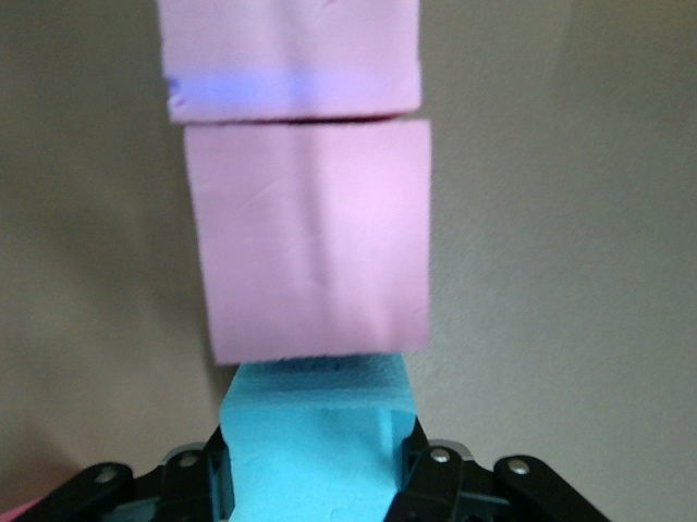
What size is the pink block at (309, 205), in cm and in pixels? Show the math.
True span ~ 5.9 cm
Endpoints: (307, 125), (313, 355)
Span in pixels = sqrt((313 - 307)**2 + (355 - 125)**2) = 230 px
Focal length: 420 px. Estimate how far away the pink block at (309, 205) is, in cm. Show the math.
Distance = focal length * true span / span in pixels = 420 * 5.9 / 230 = 10.8 cm
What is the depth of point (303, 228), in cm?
10.6
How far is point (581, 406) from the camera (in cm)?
20.2
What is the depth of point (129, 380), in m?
0.18
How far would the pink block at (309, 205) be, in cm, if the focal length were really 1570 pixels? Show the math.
Distance = focal length * true span / span in pixels = 1570 * 5.9 / 230 = 40.3 cm
